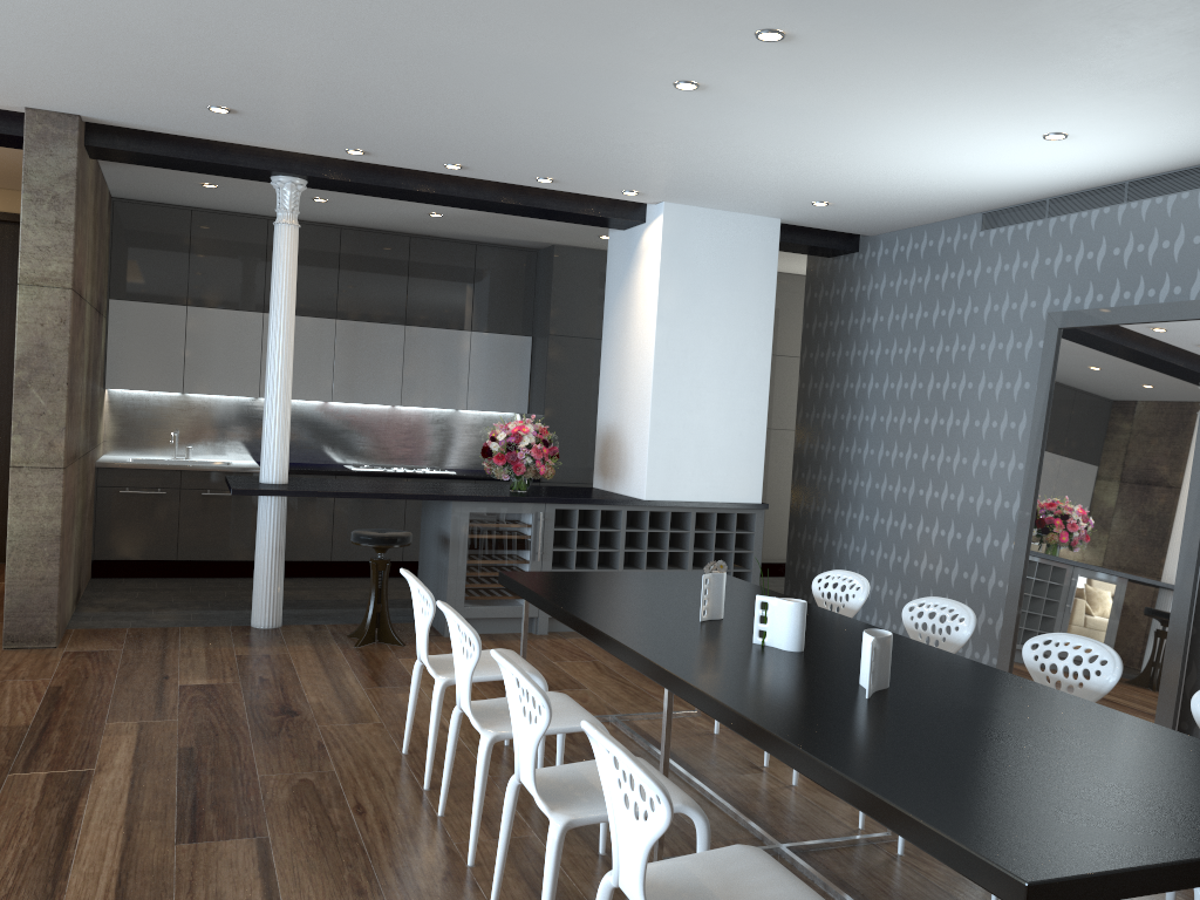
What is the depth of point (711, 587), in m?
4.12
